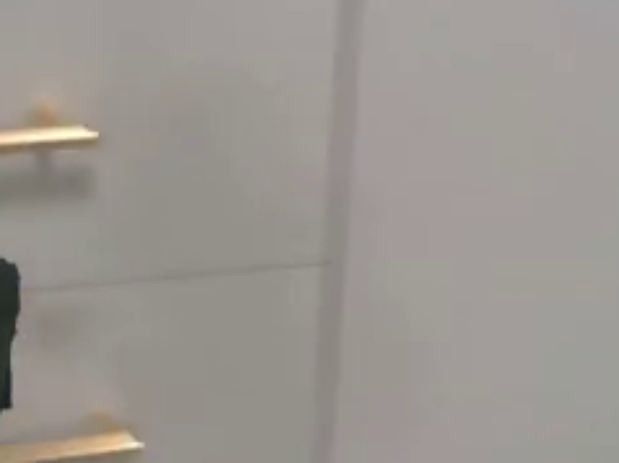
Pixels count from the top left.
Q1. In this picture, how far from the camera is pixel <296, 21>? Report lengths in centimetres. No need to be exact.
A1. 49 centimetres

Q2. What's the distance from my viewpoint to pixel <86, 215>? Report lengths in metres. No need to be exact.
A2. 0.53 metres

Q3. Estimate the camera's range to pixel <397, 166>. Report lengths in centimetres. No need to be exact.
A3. 57 centimetres

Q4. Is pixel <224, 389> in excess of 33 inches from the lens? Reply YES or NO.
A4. NO

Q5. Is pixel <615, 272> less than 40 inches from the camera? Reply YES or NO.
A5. YES

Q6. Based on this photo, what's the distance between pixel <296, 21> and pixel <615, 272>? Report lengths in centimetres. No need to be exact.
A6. 35 centimetres

